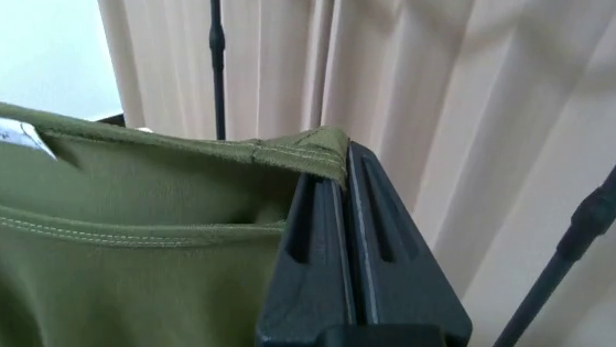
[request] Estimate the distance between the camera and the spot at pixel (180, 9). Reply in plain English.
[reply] In camera coordinates, the spot at pixel (180, 9) has a depth of 98.3 centimetres.
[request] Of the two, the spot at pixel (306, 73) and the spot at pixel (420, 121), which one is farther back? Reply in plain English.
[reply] When the spot at pixel (306, 73) and the spot at pixel (420, 121) are compared by camera distance, the farther is the spot at pixel (306, 73).
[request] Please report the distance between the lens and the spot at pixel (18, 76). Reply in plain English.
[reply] The spot at pixel (18, 76) sits 150.1 centimetres from the camera.
